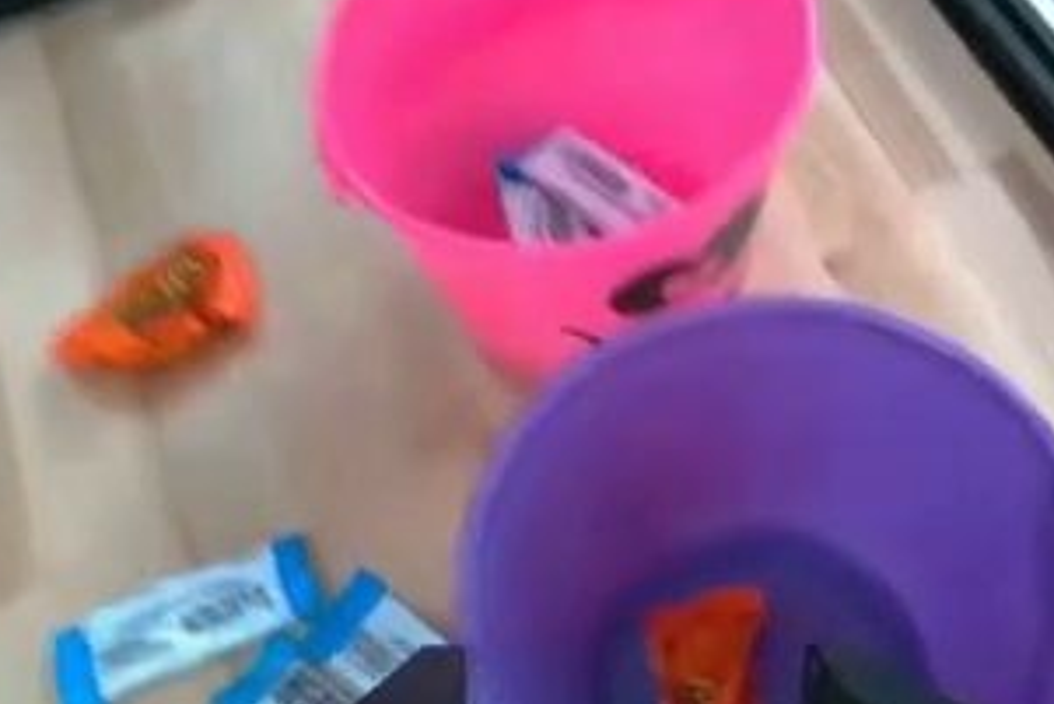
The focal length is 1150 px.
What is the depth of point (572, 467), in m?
0.30
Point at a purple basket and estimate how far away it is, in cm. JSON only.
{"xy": [782, 446], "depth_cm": 33.5}
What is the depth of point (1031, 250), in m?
0.41
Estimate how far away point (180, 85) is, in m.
0.50
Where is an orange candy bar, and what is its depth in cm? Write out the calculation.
Location: (183, 302)
Edge pixels: (56, 363), (250, 266)
Apparent size = sqrt((250 - 56)^2 + (363 - 266)^2) = 217 px
Physical size: about 8.2 cm
Depth = focal length * physical size / apparent size = 1150 * 8.2 / 217 = 43.5 cm
